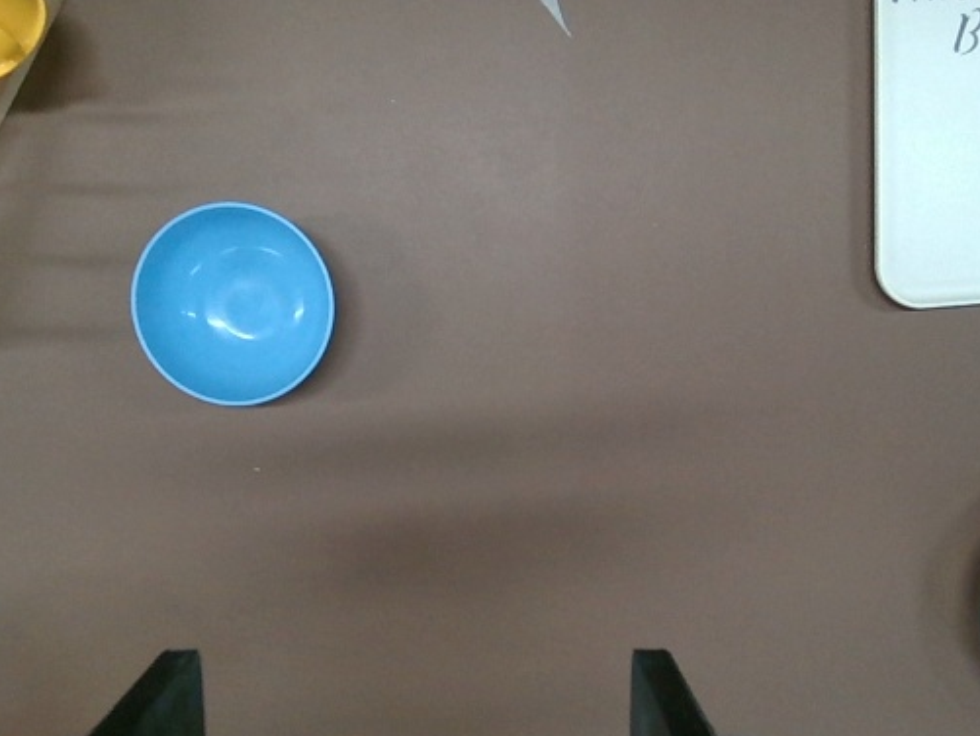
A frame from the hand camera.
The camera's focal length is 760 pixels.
<question>Is the blue bowl at <231, 300> thinner than 5.7 centimetres across? True or false?</question>
<answer>false</answer>
<question>To be horizontally centred in the wrist-camera photo, does the blue bowl at <231, 300> need to move right or left?</question>
<answer>right</answer>
